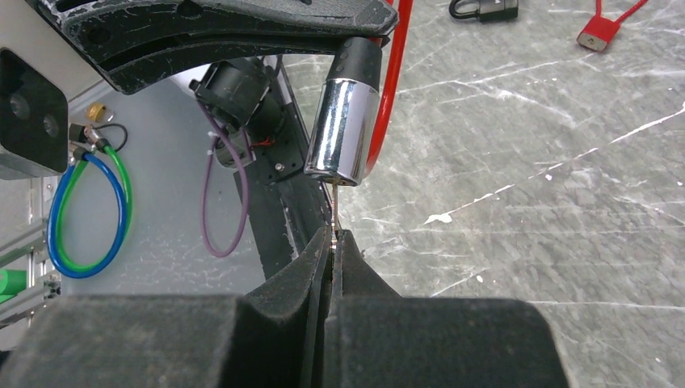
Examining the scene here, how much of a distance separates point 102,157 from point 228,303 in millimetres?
758

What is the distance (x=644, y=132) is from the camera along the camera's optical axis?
38.7cm

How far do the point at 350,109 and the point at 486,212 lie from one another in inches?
12.89

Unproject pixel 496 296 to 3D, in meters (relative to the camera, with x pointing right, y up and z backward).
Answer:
(0.165, -0.116, -0.390)

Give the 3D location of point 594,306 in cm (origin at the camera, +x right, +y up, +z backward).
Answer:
(25.5, -11.8, -35.9)

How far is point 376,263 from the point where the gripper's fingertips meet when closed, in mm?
304

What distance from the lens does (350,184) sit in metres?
0.14

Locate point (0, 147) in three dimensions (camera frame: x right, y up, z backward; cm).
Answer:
(-12.8, 1.7, -12.8)

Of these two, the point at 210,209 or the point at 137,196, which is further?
the point at 137,196

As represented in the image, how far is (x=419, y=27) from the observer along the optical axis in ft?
1.69

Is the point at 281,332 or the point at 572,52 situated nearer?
the point at 281,332

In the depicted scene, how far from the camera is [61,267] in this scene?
58.7 cm

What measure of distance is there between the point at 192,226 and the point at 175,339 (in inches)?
22.14

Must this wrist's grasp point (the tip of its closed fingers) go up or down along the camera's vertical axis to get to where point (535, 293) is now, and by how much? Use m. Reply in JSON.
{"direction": "down", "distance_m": 0.091}

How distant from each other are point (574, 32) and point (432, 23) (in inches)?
7.24

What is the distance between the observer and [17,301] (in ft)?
1.96

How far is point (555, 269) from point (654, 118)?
0.20 metres

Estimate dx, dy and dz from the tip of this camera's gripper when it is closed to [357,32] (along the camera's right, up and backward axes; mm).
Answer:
(9, 86, 1)

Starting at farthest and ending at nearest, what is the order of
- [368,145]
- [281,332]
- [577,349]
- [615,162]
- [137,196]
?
1. [137,196]
2. [615,162]
3. [577,349]
4. [368,145]
5. [281,332]

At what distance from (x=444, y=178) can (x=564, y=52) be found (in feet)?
0.72

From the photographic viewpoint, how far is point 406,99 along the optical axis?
489 mm

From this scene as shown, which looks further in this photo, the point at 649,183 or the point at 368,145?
the point at 649,183

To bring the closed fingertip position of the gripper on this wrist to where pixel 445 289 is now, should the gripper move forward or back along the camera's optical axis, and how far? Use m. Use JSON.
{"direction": "forward", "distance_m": 0.259}

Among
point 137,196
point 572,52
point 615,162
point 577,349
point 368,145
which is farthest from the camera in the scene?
point 137,196

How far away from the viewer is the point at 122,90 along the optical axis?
6.13 inches

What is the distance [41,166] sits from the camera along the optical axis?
14.7 cm

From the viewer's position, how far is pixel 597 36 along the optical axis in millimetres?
409
